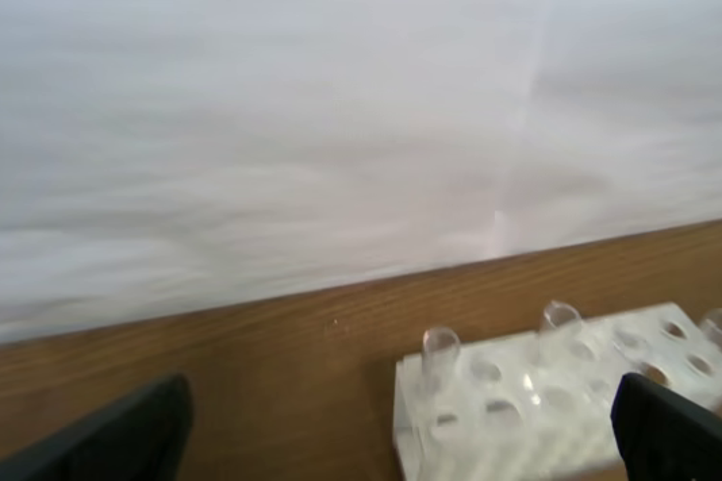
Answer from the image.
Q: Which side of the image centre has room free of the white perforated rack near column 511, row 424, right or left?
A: Left.
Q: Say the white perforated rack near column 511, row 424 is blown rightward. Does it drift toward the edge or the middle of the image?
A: The edge.
